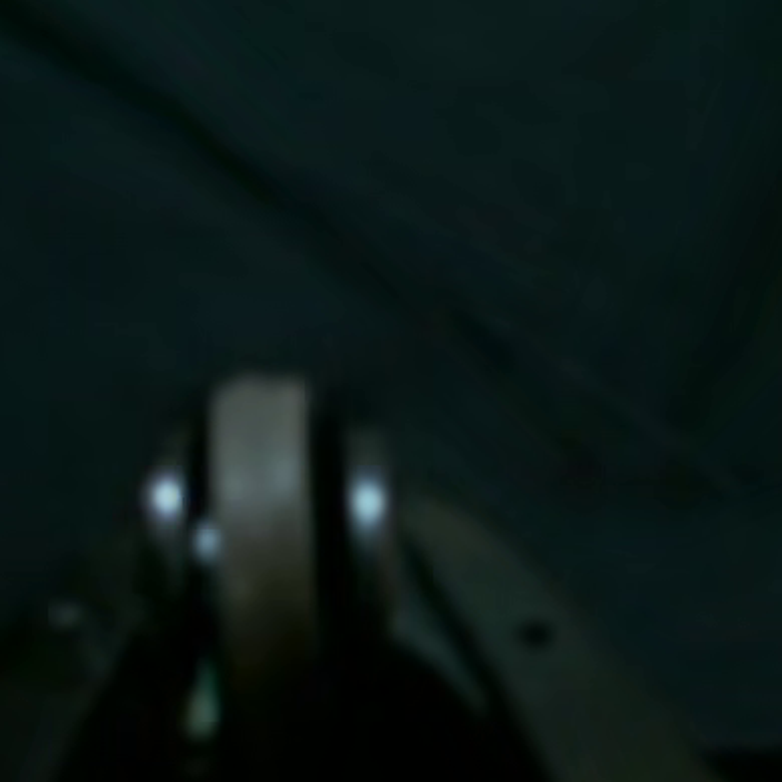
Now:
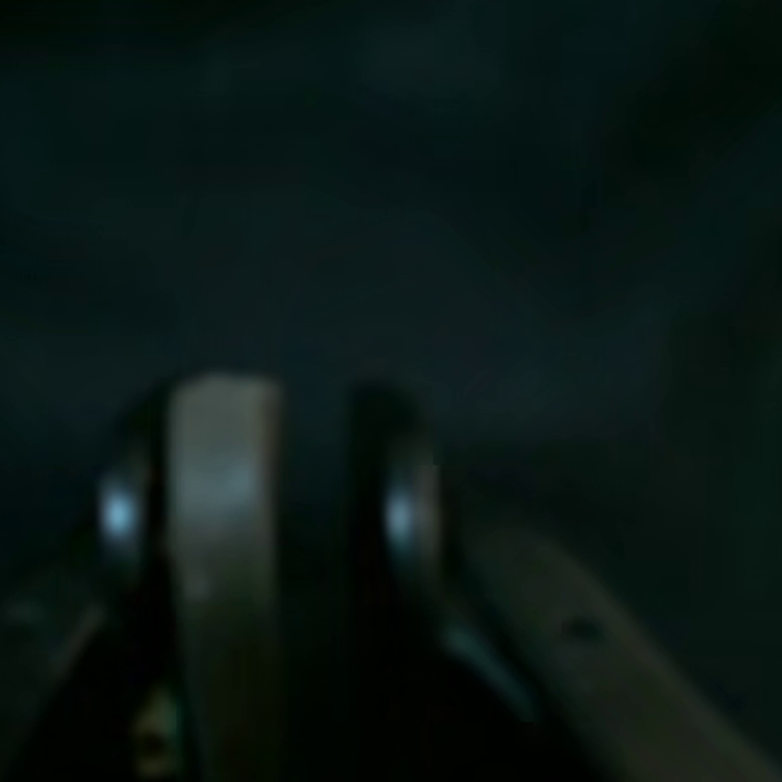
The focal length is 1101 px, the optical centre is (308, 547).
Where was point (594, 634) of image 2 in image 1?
on the gripper
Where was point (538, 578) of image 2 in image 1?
on the gripper
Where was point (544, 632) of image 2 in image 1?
on the gripper
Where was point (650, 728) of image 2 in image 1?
on the gripper
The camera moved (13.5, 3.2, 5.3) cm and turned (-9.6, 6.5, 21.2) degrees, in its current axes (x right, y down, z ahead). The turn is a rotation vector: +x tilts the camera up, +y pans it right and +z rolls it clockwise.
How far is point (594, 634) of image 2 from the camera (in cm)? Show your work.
Match in image 1: it moves with the camera, so can't triangulate
Depth ≈ 8.2 cm
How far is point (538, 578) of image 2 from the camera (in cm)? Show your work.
Match in image 1: it moves with the camera, so can't triangulate
Depth ≈ 8.9 cm
